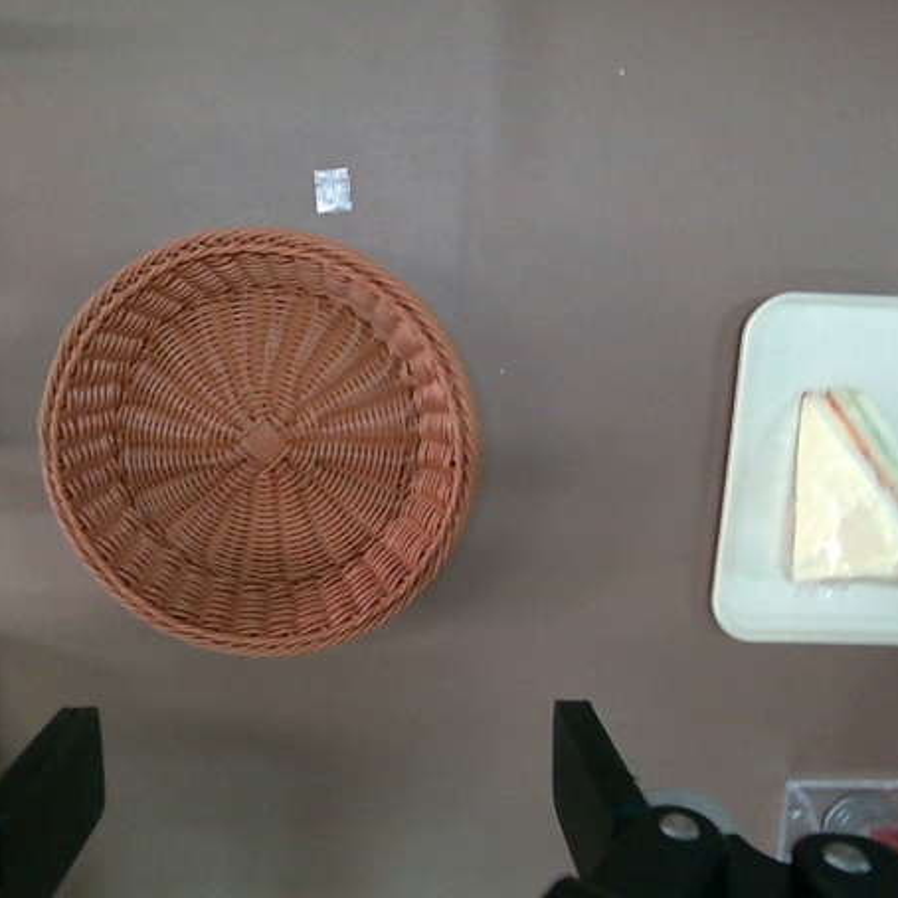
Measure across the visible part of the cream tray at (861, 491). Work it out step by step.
Actual span ~ 27.0 cm
Edges: (857, 643), (868, 295)
Span in pixels = sqrt((868 - 857)**2 + (643 - 295)**2) = 348 px
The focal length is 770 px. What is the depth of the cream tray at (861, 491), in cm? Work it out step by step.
Depth = focal length * actual span / span in pixels = 770 * 27.0 / 348 = 59.7 cm
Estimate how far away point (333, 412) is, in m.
0.555
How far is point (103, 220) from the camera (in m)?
0.546
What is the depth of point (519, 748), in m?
0.616
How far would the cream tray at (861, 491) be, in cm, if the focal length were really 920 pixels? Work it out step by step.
Depth = focal length * actual span / span in pixels = 920 * 27.0 / 348 = 71.4 cm
